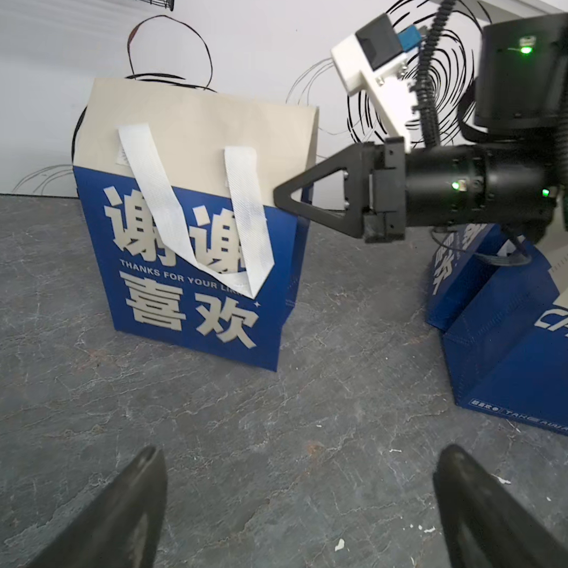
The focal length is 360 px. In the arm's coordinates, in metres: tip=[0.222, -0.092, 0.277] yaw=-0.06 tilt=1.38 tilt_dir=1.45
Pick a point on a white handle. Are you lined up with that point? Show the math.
White handle: at (177, 221)
Spot straight below the gripper: below the picture
Offset right in the picture ≈ -0.080 m
Offset up in the picture ≈ 0.221 m
Picture right, in the arm's axes = (cos(yaw), sin(yaw)) = (cos(-0.06), sin(-0.06)) = (0.998, -0.060)
Picture up, in the arm's axes = (-sin(yaw), cos(yaw)) = (0.060, 0.998)
Move = offset right × picture right + offset up × picture up = -0.080 × (0.998, -0.060) + 0.221 × (0.060, 0.998) = (-0.067, 0.225) m
Goal = tip + move = (0.222, -0.092) + (-0.067, 0.225) = (0.155, 0.133) m
Length of the move = √((-0.067)² + 0.225²) = 0.235 m
Lined up (within 0.02 m)? 0.235 ≥ 0.02, so no
